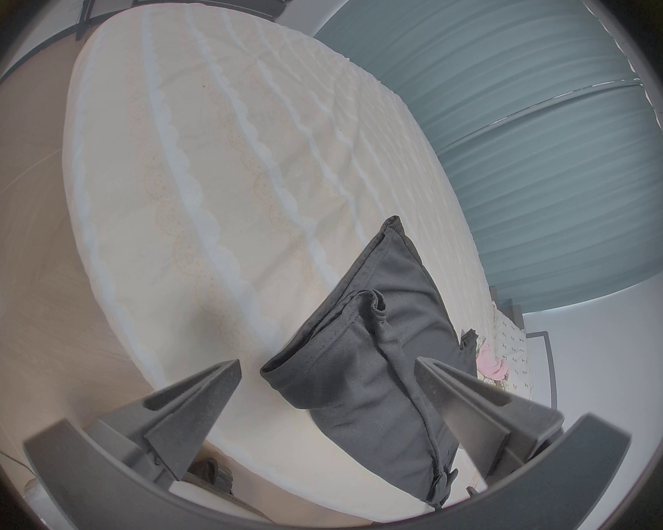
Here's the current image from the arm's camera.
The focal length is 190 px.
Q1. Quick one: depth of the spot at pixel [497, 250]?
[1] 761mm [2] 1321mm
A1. [2]

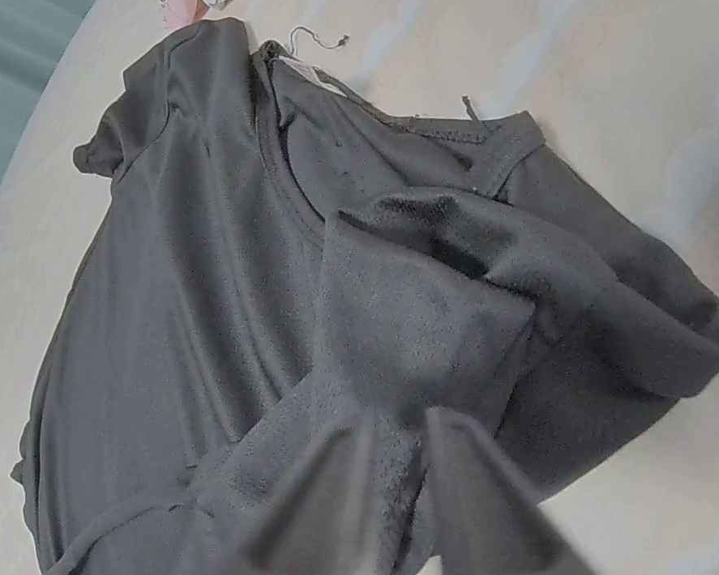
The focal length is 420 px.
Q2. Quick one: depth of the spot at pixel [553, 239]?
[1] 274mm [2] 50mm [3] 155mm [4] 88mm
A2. [4]

